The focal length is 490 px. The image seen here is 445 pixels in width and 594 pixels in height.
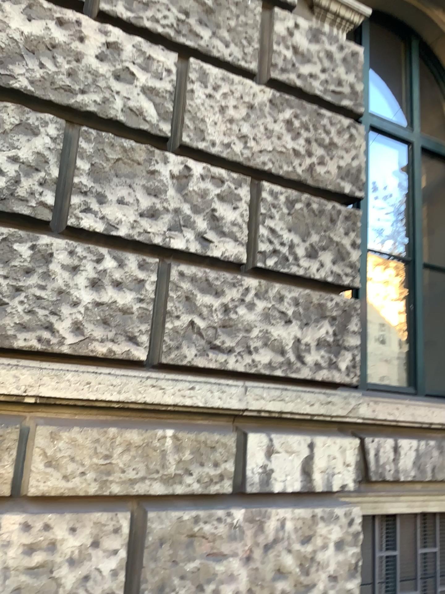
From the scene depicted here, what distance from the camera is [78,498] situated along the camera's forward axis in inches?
71.7

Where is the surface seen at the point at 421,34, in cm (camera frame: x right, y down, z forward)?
(166, -212, 409)

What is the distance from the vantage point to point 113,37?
7.21ft

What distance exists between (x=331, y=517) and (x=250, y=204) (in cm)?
153

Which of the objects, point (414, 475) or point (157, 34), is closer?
point (157, 34)

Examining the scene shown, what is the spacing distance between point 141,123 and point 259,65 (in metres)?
0.82

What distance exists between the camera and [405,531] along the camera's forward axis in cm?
315

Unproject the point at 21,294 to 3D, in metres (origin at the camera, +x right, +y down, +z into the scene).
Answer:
(-0.75, 0.02, 1.83)

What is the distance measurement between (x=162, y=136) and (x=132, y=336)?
92 cm

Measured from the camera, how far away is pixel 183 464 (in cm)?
202

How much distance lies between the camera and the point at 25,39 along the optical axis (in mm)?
2002

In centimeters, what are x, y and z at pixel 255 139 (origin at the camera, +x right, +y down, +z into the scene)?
(17, -76, 248)

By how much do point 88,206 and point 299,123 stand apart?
1.25 metres

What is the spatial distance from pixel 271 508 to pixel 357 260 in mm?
1352

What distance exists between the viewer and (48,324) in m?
1.86

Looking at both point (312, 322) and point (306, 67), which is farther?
point (306, 67)

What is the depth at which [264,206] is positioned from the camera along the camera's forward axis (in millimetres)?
2428

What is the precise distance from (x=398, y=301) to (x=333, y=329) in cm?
139

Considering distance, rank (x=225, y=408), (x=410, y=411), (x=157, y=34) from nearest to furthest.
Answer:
(x=225, y=408)
(x=157, y=34)
(x=410, y=411)

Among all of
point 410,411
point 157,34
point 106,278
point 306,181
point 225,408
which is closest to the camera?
point 106,278

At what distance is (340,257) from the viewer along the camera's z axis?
262 cm

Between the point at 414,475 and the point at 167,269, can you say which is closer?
the point at 167,269

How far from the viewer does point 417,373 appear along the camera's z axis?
3527mm
